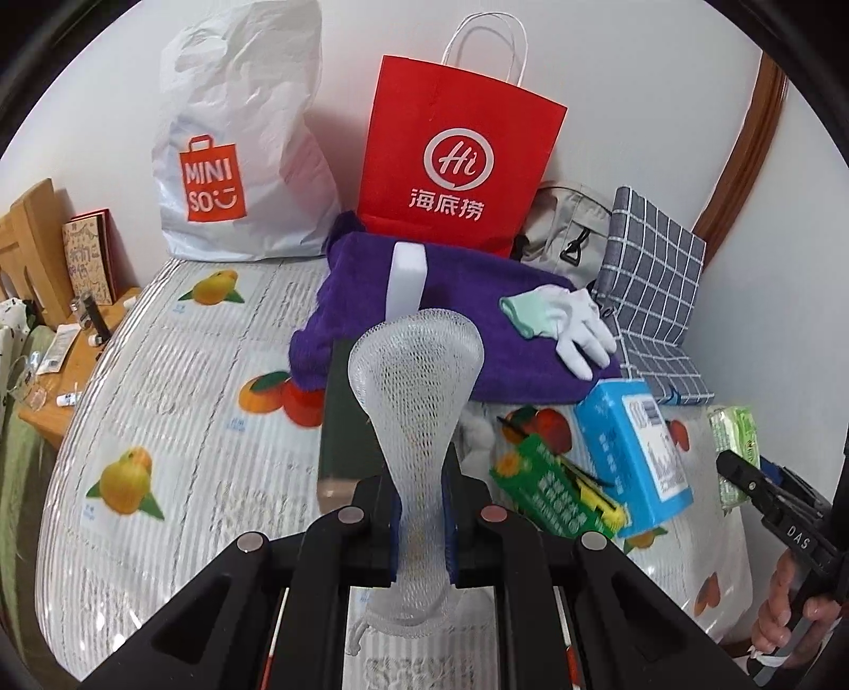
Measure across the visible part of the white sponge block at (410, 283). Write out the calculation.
True size ≈ 3.2 cm
Opposite edges: (389, 280), (423, 285)
Apparent size = √((423 - 389)² + (285 - 280)²) = 34 px
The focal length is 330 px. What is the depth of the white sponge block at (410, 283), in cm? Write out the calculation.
Distance = focal length · true size / apparent size = 330 · 3.2 / 34 = 31.1 cm
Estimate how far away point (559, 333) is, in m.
0.38
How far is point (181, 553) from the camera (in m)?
0.16
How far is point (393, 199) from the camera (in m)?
0.38
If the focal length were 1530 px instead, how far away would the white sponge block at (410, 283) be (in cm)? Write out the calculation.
Distance = focal length · true size / apparent size = 1530 · 3.2 / 34 = 144.0 cm
